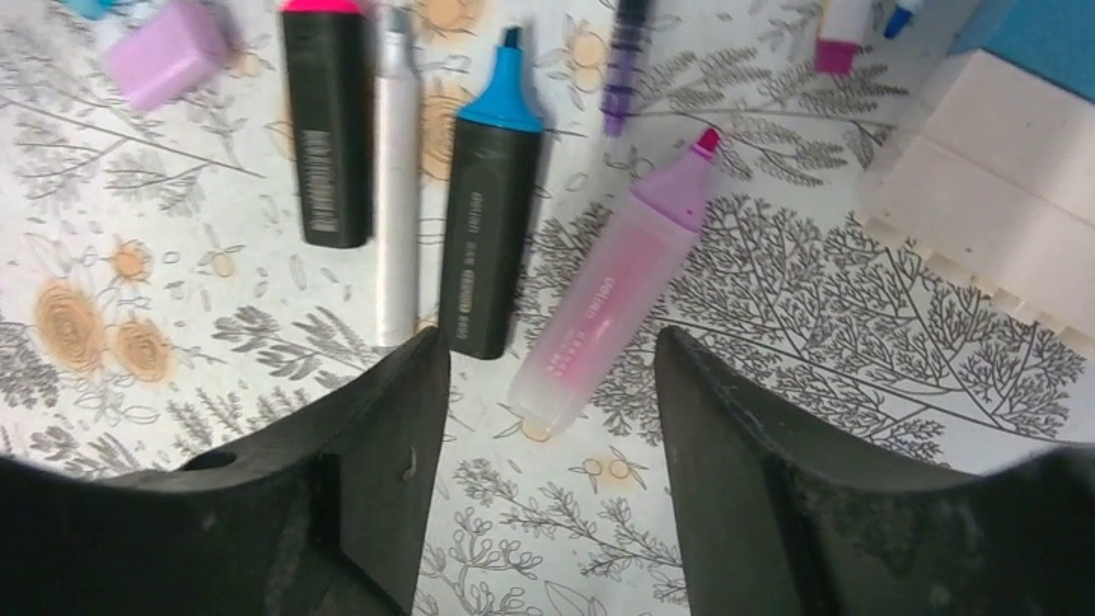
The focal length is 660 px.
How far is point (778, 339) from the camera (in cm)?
18.7
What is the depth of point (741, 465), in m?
0.081
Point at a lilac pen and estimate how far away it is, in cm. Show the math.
Pixel: (619, 283)
Endpoints: (587, 257), (656, 300)
Apparent size = √((656 − 587)² + (300 − 257)²) = 81 px
Real size ≈ 2.3 cm
Depth = focal length × real size ÷ apparent size = 660 × 2.3 ÷ 81 = 18.7 cm
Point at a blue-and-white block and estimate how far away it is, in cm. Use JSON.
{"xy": [1056, 162], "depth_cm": 12.9}
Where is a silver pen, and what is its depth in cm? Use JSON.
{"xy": [393, 176], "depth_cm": 20.3}
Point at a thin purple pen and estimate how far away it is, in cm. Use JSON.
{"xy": [632, 26], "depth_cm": 17.2}
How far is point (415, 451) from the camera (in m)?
0.114
